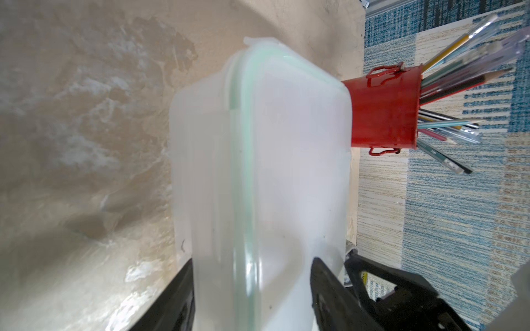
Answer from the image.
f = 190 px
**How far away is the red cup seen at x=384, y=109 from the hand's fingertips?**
Roughly 21.3 centimeters.

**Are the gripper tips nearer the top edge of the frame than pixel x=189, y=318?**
Yes.

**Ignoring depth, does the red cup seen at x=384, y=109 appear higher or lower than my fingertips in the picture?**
Higher.

